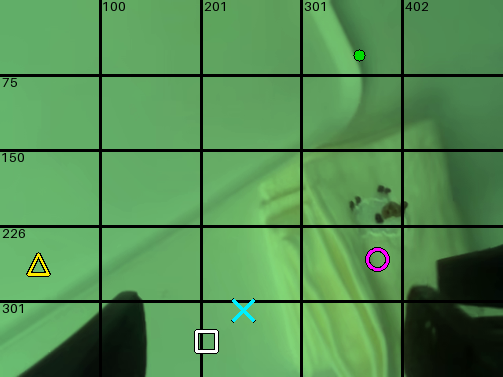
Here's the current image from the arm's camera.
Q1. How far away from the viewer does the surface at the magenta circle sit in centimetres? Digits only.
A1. 33.5

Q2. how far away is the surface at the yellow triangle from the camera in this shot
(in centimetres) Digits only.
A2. 26.1

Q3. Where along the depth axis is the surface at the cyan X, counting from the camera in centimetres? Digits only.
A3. 30.6

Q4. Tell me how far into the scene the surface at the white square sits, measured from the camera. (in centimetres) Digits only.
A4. 29.9

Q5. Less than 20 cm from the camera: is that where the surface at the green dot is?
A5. No

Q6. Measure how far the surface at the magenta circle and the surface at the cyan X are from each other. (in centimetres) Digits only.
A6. 10.1

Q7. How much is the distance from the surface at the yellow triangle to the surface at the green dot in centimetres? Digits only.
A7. 24.2

